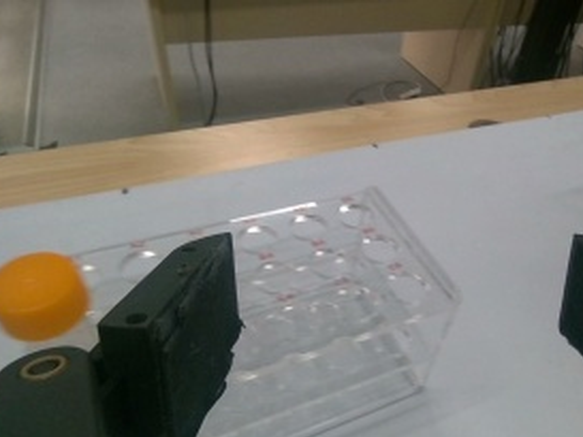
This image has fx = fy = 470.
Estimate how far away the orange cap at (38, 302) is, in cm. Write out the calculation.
Physical span ≈ 2.1 cm
Edges: (20, 259), (53, 335)
Span in pixels = √((53 − 20)² + (335 − 259)²) = 83 px
Distance = focal length × physical span ÷ span in pixels = 470 × 2.1 ÷ 83 = 11.9 cm
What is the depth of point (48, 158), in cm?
37.4
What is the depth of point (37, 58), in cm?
191.1
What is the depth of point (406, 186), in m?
0.359
